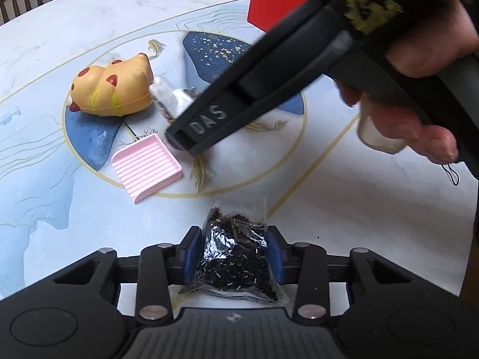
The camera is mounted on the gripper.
For my lab report, what is the width of the pink ribbed tray near (148, 167)? (in inches)
1.7

Which is closer: the red box near (280, 0), the pink ribbed tray near (148, 167)?
pink ribbed tray

